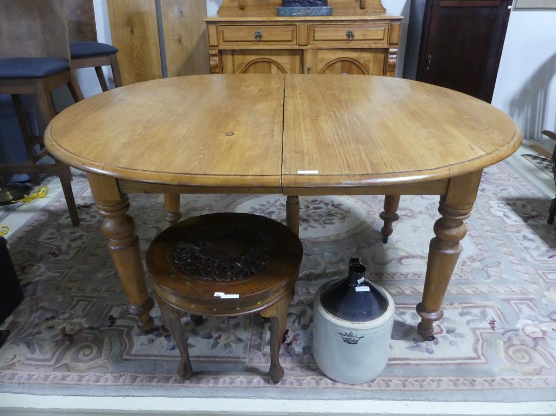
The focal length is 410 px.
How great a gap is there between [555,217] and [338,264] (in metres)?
1.20

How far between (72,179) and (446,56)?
2.44 m

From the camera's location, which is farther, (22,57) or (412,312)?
(22,57)

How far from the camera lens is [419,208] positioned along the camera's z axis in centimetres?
221

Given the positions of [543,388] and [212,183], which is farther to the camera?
[543,388]

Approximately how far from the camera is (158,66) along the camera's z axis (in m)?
3.06

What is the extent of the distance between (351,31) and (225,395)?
7.06 ft

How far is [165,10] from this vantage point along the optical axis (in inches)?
116

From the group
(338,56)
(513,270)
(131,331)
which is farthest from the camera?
(338,56)

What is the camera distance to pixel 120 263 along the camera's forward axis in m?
1.21

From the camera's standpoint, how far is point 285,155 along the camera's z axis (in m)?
0.98

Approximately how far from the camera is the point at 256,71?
2645 mm

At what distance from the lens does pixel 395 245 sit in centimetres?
189

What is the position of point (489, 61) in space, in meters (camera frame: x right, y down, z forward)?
(1.39, -0.96, 2.69)

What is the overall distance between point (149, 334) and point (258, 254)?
1.78ft

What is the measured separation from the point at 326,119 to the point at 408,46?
87.2 inches

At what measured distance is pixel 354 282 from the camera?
1119mm

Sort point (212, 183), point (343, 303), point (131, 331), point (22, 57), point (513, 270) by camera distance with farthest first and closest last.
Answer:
1. point (22, 57)
2. point (513, 270)
3. point (131, 331)
4. point (343, 303)
5. point (212, 183)

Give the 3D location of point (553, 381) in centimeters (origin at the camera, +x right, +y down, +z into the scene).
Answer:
(81, 51, 122)

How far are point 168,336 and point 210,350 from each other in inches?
6.3

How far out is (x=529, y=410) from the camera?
3.72 feet

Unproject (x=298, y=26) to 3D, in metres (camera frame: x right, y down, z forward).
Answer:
(0.12, -1.10, 2.48)

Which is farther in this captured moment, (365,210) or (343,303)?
(365,210)
